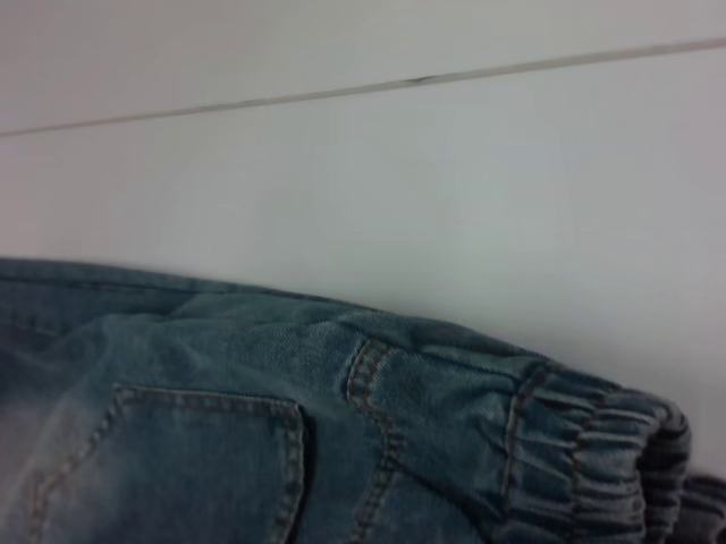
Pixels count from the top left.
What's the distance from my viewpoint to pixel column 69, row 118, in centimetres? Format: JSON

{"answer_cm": 48.5}

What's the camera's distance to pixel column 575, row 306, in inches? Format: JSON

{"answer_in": 10.9}

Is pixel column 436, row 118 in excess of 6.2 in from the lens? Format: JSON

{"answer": true}

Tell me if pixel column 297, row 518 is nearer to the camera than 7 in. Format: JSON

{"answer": false}

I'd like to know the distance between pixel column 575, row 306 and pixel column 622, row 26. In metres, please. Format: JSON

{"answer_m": 0.139}

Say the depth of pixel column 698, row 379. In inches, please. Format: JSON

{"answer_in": 9.8}

